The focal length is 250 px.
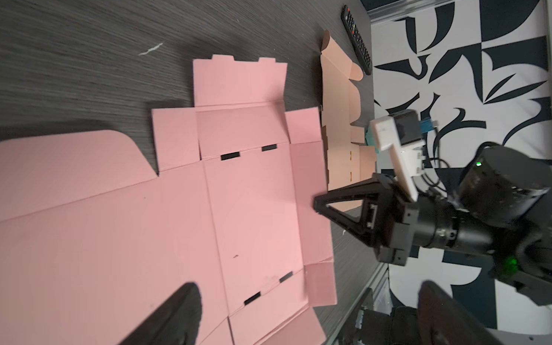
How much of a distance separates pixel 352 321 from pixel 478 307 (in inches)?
17.10

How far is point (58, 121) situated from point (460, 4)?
91.4 cm

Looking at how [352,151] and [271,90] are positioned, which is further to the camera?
[352,151]

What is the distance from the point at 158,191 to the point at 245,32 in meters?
0.189

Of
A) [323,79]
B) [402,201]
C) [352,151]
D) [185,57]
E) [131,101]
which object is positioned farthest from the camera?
[352,151]

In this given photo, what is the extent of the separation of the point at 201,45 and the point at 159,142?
97mm

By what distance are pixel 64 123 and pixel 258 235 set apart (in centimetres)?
18.2

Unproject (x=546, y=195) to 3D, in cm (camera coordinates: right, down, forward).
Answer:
(23.7, 1.9, 19.3)

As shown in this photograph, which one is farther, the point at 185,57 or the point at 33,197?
the point at 185,57

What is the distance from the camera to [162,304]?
0.283 feet

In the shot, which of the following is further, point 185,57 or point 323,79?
point 323,79

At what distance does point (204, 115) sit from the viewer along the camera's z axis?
0.238 metres

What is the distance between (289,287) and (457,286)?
656mm

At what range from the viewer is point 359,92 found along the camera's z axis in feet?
2.021

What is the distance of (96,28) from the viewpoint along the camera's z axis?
0.575 feet

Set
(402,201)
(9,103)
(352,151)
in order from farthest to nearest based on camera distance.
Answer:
(352,151) > (402,201) > (9,103)

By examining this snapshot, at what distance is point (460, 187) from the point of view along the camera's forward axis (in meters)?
0.256

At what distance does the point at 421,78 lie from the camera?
0.705 m

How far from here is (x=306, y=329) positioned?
316 mm

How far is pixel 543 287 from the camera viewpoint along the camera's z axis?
0.724 ft

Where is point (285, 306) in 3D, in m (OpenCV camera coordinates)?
(0.014, 0.146, 0.305)

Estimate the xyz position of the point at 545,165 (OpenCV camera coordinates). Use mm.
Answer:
(258, -5, 208)

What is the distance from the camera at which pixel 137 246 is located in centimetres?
19.9
